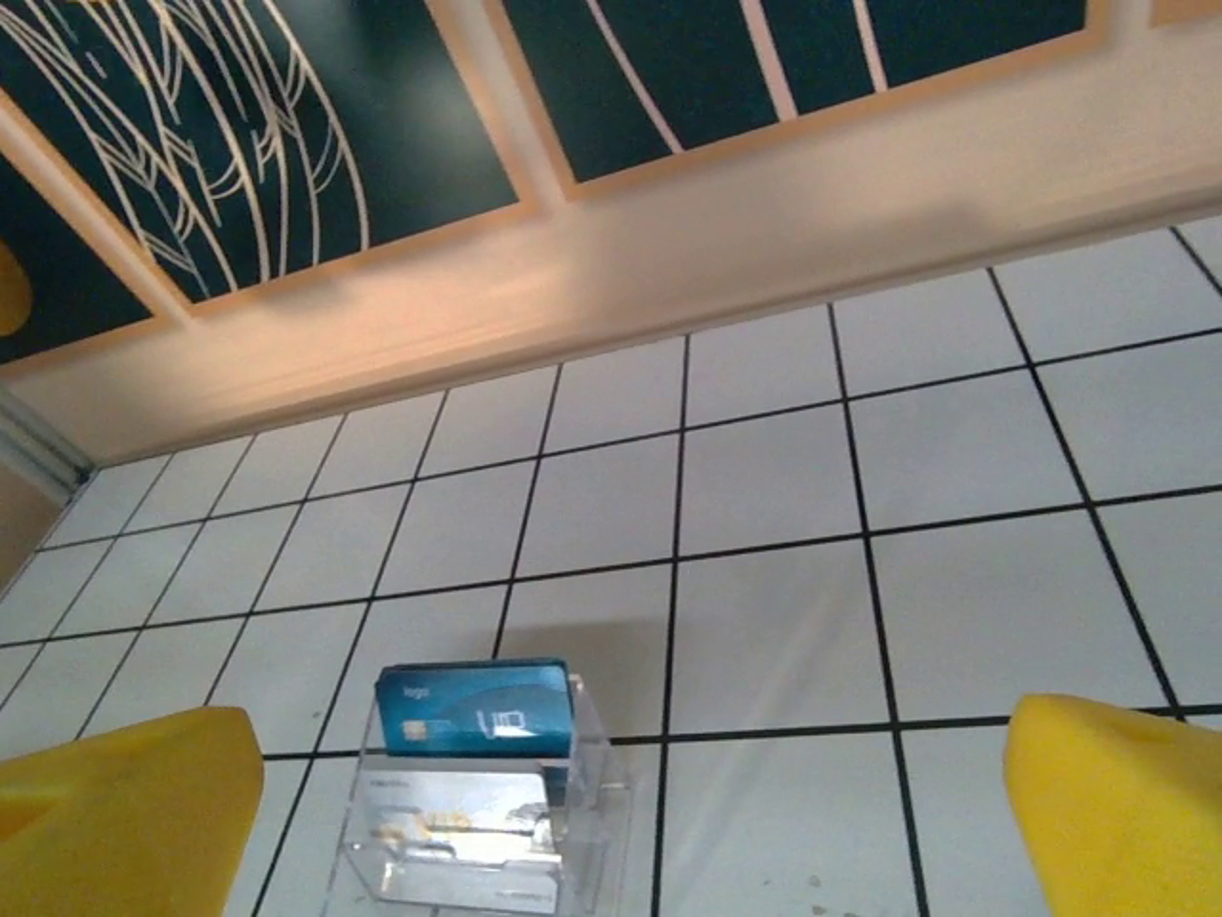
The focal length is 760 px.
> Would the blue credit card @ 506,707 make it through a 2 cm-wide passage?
No.
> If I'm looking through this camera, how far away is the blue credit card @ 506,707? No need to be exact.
30 cm.
